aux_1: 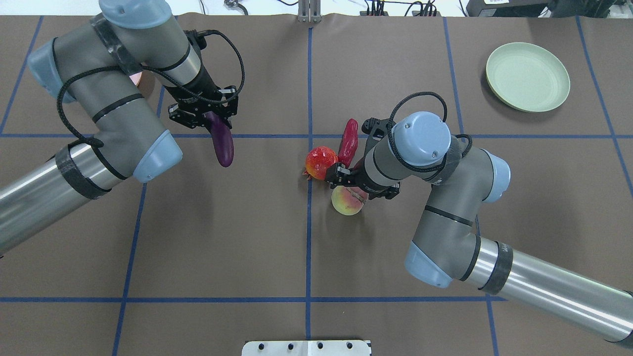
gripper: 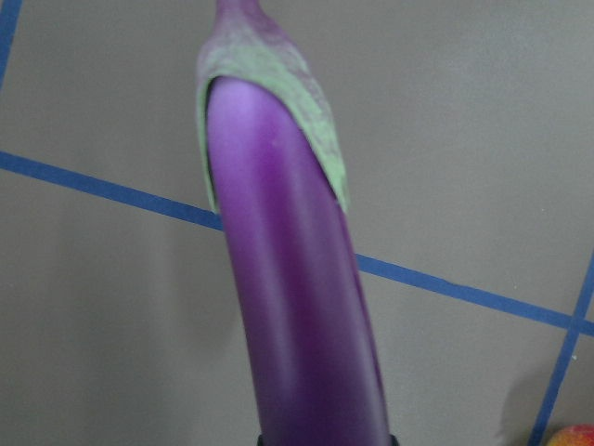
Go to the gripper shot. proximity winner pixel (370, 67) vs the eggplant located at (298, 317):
eggplant located at (298, 317)
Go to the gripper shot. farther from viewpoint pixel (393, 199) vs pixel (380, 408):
pixel (393, 199)
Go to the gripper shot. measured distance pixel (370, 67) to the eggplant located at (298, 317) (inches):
8
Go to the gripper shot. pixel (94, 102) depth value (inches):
10
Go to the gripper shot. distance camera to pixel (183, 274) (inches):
11
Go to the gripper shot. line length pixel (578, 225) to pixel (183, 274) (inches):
11
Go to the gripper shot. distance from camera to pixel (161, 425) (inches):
11
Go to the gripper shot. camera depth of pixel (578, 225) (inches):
12
